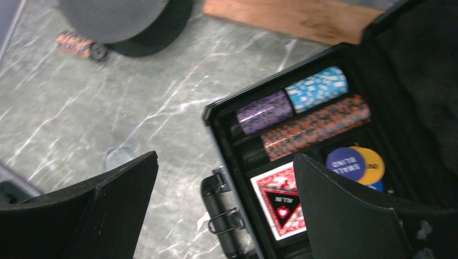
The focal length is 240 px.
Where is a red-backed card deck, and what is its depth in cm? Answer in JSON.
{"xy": [274, 183], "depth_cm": 31.9}
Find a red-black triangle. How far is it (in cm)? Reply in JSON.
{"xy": [283, 202], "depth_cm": 31.0}
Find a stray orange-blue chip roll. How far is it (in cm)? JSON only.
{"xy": [73, 43], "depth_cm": 38.1}
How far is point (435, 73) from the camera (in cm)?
23.7
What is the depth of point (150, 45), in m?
0.385
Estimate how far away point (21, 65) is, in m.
0.451
